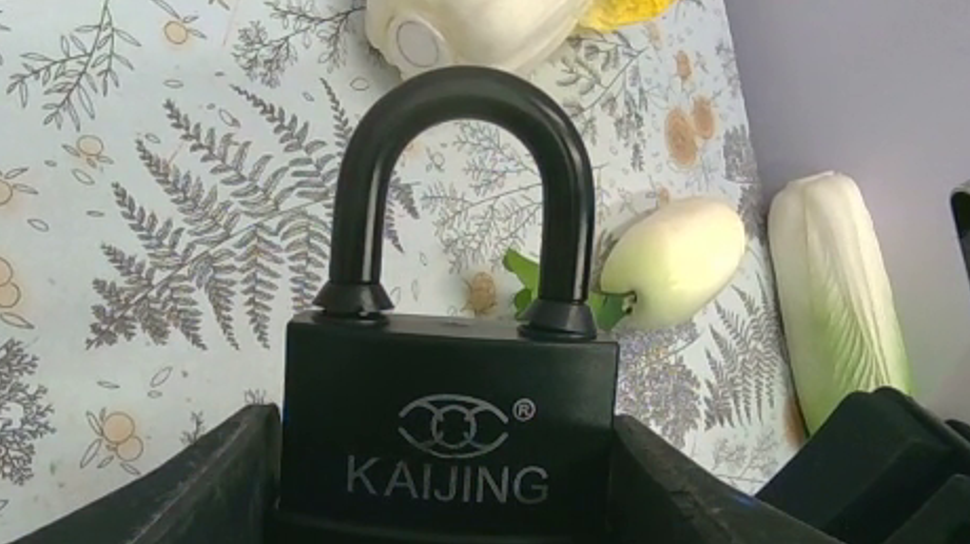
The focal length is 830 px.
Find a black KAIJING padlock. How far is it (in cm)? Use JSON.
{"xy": [439, 509], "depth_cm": 12.8}
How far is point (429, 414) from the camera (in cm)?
12.6
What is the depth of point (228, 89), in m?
0.30
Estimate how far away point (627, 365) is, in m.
0.47
